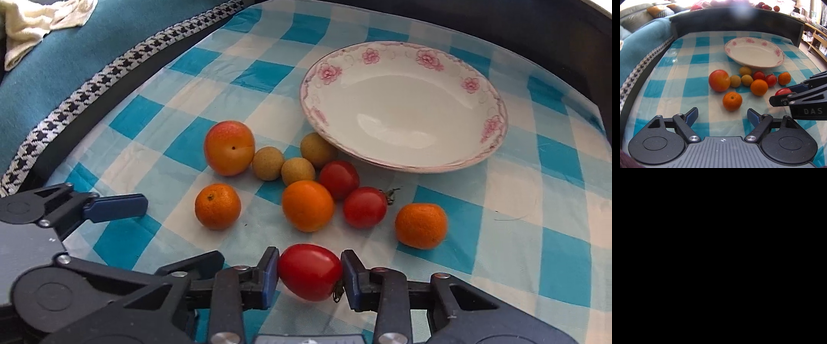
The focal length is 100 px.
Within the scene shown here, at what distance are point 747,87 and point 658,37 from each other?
36.1 centimetres

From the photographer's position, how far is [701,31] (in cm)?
34.2

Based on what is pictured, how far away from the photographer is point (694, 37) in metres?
0.345

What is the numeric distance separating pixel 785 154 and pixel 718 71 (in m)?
0.168

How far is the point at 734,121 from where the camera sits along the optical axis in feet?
0.512

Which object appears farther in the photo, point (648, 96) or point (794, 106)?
point (648, 96)

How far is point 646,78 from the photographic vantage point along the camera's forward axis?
8.38 inches

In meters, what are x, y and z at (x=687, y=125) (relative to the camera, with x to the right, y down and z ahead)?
(-0.032, 0.034, 0.077)

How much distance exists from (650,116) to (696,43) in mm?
311

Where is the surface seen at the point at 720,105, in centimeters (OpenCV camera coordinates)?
(-0.6, 3.3, 17.7)

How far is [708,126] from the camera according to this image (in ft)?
0.494

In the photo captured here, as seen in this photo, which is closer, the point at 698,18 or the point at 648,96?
the point at 648,96

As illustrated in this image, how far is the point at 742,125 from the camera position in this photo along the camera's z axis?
15.0 cm

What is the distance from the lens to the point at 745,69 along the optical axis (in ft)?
0.692

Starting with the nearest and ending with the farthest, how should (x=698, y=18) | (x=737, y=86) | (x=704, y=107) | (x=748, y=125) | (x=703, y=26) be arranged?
(x=748, y=125) → (x=704, y=107) → (x=737, y=86) → (x=698, y=18) → (x=703, y=26)

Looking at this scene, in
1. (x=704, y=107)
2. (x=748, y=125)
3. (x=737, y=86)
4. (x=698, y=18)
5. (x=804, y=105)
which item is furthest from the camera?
(x=698, y=18)

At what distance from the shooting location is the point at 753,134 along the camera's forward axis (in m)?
0.065

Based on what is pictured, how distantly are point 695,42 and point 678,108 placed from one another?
0.285m

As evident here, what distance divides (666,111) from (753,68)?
216mm

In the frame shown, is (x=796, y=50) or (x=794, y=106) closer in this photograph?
(x=794, y=106)

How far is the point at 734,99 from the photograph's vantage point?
0.518 feet

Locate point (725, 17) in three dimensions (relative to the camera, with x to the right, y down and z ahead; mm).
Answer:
(9, -274, 306)

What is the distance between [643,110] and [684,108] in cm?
10.4
